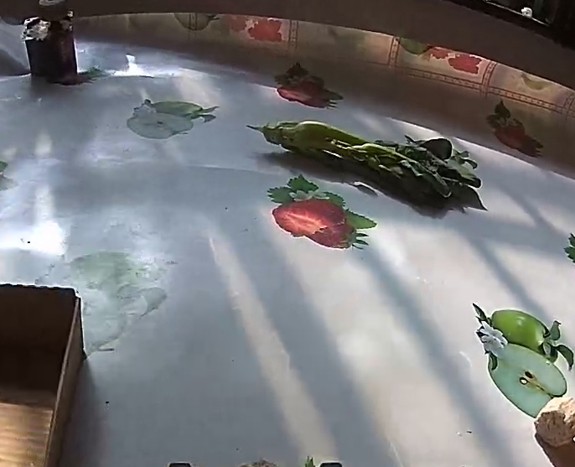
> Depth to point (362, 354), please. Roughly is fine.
27 cm
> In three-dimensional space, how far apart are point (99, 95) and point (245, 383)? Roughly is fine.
39 cm
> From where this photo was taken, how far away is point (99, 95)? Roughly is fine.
51 cm
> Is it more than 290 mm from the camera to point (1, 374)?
no
